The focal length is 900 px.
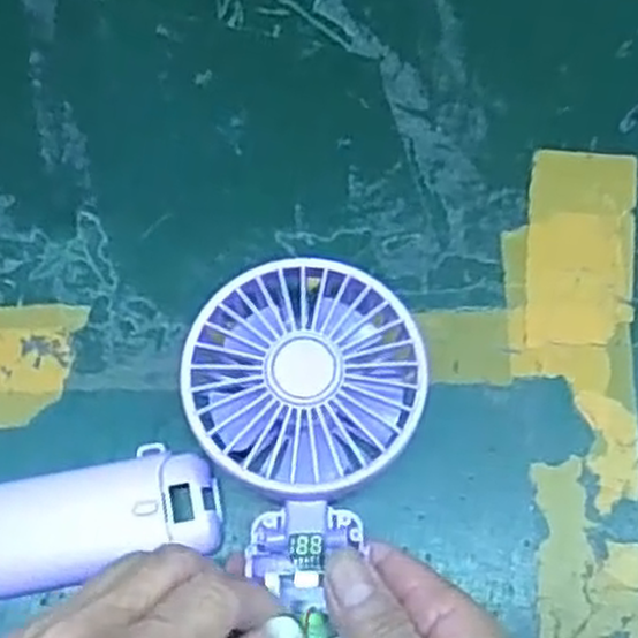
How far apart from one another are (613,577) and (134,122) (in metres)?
0.274

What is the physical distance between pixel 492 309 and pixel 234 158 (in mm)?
127

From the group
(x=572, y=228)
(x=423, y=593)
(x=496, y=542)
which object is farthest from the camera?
(x=572, y=228)

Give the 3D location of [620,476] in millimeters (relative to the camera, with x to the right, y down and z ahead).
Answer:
(119, 62, 349)

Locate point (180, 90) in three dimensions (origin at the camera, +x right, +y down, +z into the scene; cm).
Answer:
(-6.0, -9.7, 40.3)

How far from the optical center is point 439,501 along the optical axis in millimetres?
345

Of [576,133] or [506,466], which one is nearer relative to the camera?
[506,466]

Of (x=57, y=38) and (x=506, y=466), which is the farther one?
(x=57, y=38)

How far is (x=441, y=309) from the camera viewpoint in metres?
0.372

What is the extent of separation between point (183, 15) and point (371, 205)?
12.1cm

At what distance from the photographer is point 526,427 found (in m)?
0.357

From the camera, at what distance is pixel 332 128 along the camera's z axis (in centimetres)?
39.7

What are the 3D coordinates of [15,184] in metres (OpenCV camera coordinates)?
(-0.128, -0.055, 0.389)

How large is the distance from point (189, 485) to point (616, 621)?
171mm

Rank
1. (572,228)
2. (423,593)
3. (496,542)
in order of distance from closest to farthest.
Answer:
(423,593), (496,542), (572,228)

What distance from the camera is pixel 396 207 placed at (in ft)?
1.268

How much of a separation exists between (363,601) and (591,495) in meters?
0.111

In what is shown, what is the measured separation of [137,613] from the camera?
0.253m

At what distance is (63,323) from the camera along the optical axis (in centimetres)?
36.9

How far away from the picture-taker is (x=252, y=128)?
397 mm

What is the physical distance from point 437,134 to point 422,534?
0.172 m

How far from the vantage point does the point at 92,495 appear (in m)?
0.332

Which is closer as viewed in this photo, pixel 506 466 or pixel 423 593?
pixel 423 593
